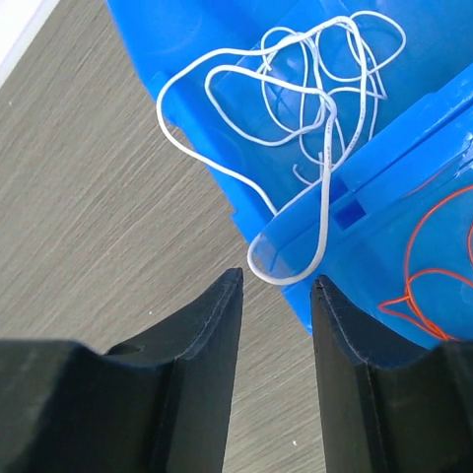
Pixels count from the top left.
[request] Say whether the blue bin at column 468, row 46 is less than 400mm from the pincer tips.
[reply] Yes.
